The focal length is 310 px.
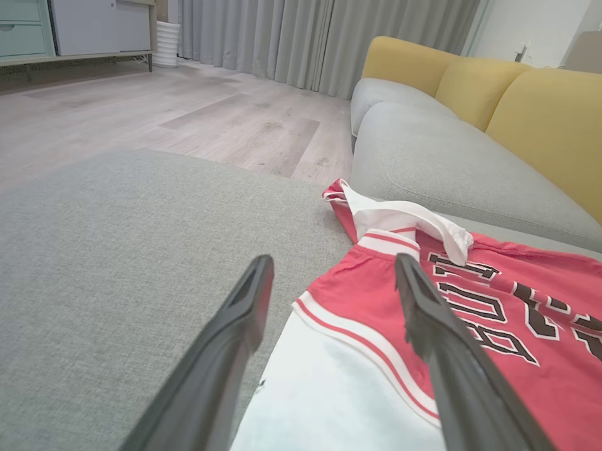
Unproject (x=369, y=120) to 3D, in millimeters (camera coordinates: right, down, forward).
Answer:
(285, -435, 1259)

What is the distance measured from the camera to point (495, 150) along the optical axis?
93.1cm

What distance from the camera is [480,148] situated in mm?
881

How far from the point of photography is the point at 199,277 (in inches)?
9.39

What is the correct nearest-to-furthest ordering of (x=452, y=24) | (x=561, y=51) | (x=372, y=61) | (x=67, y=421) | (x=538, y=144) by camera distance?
(x=67, y=421) → (x=538, y=144) → (x=561, y=51) → (x=372, y=61) → (x=452, y=24)

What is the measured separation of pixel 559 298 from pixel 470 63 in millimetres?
2131

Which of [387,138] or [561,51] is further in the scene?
[561,51]

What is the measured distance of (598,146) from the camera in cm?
74.4

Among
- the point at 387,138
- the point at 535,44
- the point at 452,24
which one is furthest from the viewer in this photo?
the point at 452,24

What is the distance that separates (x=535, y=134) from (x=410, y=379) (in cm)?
124.5

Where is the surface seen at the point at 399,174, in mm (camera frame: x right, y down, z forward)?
(209, -110, 640)

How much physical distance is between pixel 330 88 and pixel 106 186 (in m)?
3.463

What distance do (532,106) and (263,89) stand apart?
2346mm

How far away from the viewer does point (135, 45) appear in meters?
2.358

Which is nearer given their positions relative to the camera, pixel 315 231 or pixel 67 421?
pixel 67 421

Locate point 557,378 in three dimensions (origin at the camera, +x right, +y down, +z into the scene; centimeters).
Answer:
(18.1, 10.8, 18.9)

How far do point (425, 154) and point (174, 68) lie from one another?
2947 millimetres

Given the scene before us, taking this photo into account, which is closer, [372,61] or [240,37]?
[372,61]

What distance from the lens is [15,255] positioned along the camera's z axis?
238 millimetres

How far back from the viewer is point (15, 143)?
1.183 metres

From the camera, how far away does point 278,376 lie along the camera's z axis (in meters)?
0.179

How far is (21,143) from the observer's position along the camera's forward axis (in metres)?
1.192

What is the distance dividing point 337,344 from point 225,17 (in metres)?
3.929
